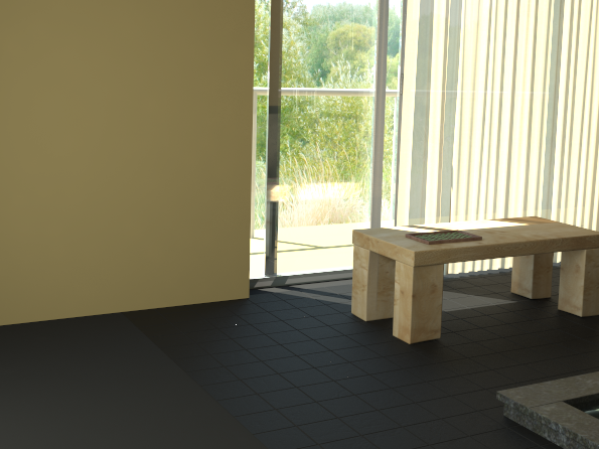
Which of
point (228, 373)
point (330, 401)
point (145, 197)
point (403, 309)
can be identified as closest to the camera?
point (330, 401)

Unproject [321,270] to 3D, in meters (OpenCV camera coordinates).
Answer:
(0.12, 0.24, 4.83)

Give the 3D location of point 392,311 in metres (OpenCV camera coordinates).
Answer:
(0.43, 0.40, 4.16)

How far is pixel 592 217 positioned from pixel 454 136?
118 centimetres

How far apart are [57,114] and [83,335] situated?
95cm

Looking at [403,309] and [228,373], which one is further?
[403,309]

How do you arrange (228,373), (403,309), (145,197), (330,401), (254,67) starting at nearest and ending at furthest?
(330,401) < (228,373) < (403,309) < (145,197) < (254,67)

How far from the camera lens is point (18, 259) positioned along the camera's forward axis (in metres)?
3.94

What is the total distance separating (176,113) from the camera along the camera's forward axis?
4.14m

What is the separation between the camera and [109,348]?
3.68 meters

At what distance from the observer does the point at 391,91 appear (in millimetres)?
4864

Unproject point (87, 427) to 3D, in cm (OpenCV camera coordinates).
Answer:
(-67, 64, 292)

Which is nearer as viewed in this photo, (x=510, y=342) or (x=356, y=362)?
(x=356, y=362)

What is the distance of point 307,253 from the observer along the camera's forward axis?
4.77 meters

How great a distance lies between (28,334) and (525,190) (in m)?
2.83

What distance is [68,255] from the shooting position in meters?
4.04

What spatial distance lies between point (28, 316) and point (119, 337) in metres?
0.47

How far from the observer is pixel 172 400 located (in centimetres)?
315

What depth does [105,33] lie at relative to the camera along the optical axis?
12.9 feet

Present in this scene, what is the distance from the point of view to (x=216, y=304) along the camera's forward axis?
434 cm

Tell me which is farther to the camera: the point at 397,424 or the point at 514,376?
the point at 514,376

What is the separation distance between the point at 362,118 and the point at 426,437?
2.29 metres

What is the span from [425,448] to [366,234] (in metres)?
1.44
